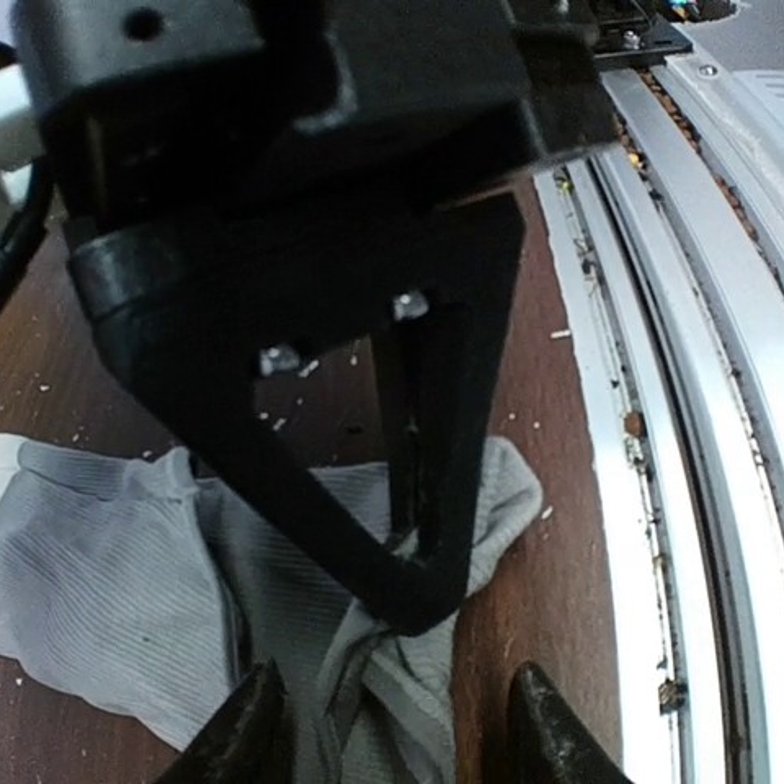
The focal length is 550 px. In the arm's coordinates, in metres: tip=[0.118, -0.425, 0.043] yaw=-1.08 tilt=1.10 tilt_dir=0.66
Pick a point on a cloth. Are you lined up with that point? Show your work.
Cloth: at (126, 579)
Where the gripper would land, going straight down: (415, 696)
Gap right in the picture ≈ -0.077 m
Gap up in the picture ≈ 0.028 m
Picture right, in the arm's axes = (cos(yaw), sin(yaw)) = (cos(-1.08), sin(-1.08)) = (0.471, -0.882)
Picture up, in the arm's axes = (-sin(yaw), cos(yaw)) = (0.882, 0.471)
Move = gap right × picture right + gap up × picture up = -0.077 × (0.471, -0.882) + 0.028 × (0.882, 0.471) = (-0.012, 0.081) m
Goal = tip + move = (0.118, -0.425) + (-0.012, 0.081) = (0.106, -0.344) m
Length of the move = √((-0.012)² + 0.081²) = 0.082 m
Lined up (within 0.02 m)? 0.082 ≥ 0.02, so no
